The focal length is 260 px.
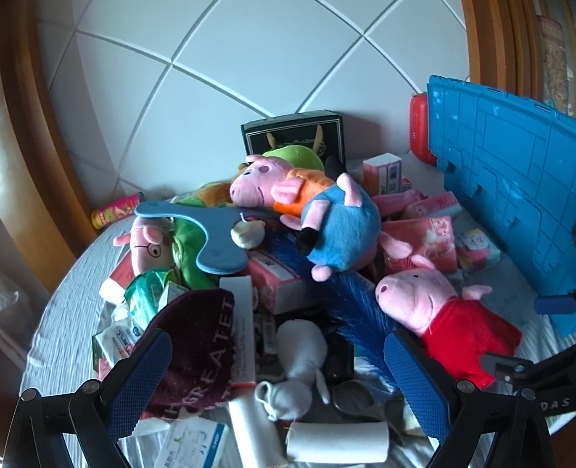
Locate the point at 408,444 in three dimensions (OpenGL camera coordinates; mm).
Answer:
(135, -222, -188)

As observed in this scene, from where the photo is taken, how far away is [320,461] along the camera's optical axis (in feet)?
0.59

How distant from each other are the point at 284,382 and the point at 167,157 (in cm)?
76.5

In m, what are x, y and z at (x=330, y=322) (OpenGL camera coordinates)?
(0.057, -0.115, -0.325)

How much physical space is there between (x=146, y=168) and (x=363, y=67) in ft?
2.59

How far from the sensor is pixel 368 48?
2.163ft

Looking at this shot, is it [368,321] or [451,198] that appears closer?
[368,321]

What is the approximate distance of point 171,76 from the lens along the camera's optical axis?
62.2 cm

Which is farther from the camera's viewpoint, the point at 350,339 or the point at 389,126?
the point at 389,126

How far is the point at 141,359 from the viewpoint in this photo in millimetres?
79

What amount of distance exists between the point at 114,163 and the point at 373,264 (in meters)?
0.85

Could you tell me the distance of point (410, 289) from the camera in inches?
10.04

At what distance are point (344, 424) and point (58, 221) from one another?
3.253 feet

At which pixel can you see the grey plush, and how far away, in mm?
(298, 361), 266 mm

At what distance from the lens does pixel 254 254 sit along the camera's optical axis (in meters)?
0.38

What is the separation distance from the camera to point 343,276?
0.30m

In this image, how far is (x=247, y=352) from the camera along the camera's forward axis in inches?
9.98

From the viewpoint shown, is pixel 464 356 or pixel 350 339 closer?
pixel 464 356
